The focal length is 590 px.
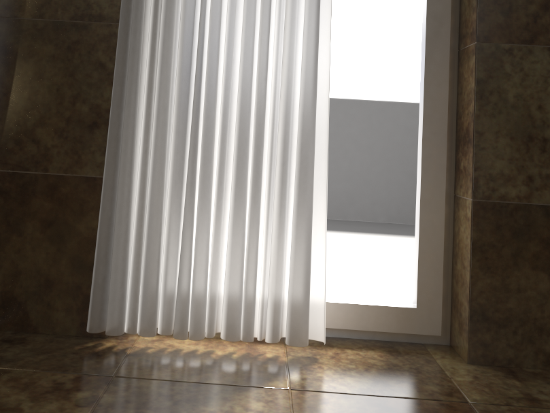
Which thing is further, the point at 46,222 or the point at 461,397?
the point at 46,222

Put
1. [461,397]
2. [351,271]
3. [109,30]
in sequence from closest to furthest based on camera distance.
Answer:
[461,397]
[109,30]
[351,271]

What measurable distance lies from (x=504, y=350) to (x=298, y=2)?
0.89m

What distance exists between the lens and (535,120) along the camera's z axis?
135 cm

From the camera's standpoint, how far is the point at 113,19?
1300 mm

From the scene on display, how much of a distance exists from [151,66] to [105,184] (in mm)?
279

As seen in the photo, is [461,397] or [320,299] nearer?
[461,397]

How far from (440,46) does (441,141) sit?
0.23 metres

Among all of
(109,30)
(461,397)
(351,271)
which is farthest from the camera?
(351,271)

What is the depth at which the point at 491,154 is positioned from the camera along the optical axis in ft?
4.43

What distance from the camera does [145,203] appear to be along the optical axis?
4.29ft

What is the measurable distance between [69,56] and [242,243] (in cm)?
59

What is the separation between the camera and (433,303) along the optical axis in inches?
58.7

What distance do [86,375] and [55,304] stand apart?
0.25m

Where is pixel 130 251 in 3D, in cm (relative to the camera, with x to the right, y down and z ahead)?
(-33, 10, 135)

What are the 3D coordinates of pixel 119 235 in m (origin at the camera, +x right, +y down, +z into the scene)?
(-0.34, 0.06, 1.29)

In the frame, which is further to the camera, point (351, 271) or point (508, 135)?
point (351, 271)

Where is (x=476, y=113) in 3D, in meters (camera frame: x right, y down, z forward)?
(0.46, -0.21, 1.34)

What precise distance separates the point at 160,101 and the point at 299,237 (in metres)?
0.42

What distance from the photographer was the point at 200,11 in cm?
126

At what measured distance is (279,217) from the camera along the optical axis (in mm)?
1312

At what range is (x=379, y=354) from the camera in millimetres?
1417

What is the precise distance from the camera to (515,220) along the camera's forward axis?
4.49 ft
